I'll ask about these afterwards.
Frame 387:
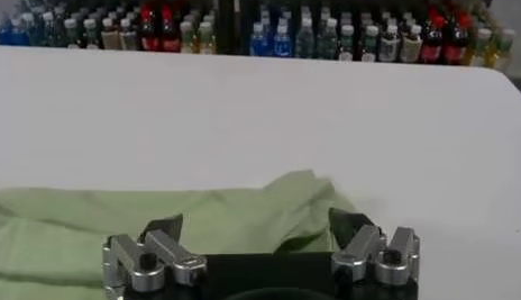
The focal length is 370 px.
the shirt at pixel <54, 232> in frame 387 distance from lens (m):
0.292
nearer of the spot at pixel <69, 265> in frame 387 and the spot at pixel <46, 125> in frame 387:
spot at pixel <69, 265> in frame 387
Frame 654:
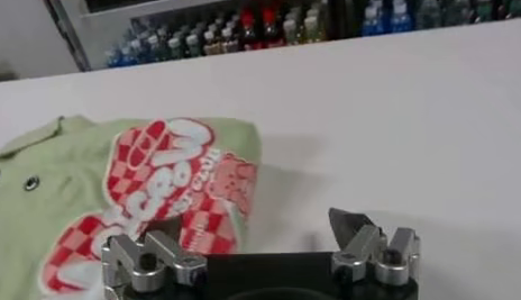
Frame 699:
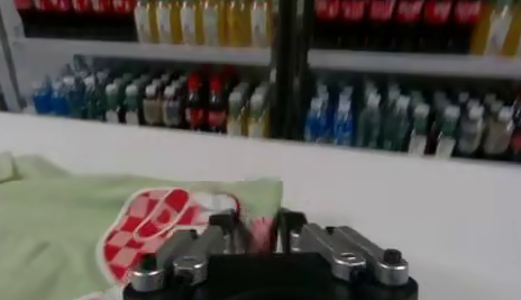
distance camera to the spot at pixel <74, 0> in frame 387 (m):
1.445
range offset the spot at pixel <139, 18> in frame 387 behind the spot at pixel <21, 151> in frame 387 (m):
0.967
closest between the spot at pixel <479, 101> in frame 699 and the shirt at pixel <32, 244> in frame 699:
shirt at pixel <32, 244> in frame 699
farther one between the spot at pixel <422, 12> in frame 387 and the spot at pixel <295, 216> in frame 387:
spot at pixel <422, 12> in frame 387
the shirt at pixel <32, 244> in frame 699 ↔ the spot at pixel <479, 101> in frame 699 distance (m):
1.227
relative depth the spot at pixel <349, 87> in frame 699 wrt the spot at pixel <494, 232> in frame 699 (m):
0.955
